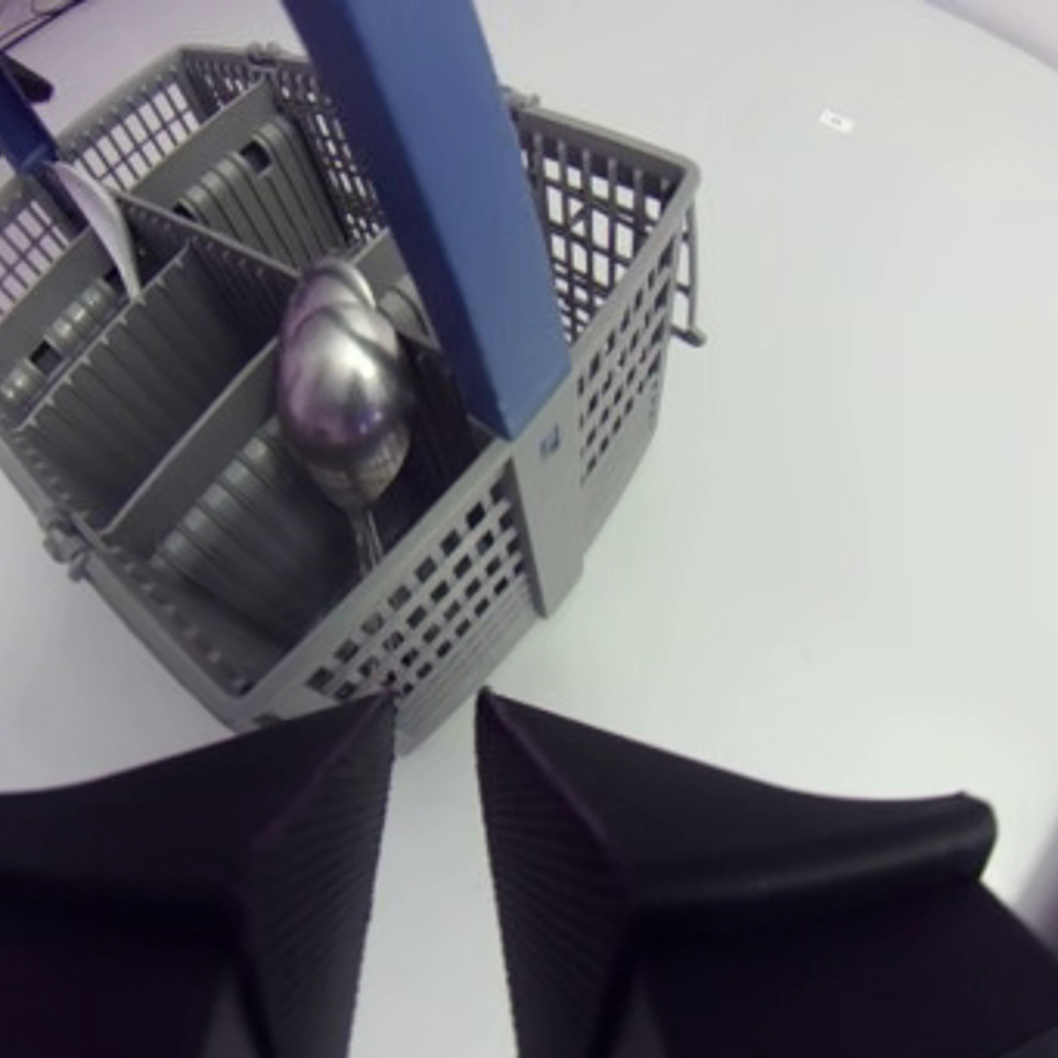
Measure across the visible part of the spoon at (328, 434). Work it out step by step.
True size ≈ 2.5 cm
Opposite edges: (286, 434), (407, 434)
Size in the image = 407 − 286 = 121 px
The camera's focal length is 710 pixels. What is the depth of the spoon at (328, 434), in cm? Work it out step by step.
Distance from the camera = focal length × true size ÷ size in the image = 710 × 2.5 ÷ 121 = 14.7 cm
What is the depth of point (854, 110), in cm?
29.7
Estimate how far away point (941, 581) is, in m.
0.200
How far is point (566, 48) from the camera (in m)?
0.357
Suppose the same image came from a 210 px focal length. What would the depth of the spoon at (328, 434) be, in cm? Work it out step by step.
Distance from the camera = focal length × true size ÷ size in the image = 210 × 2.5 ÷ 121 = 4.3 cm
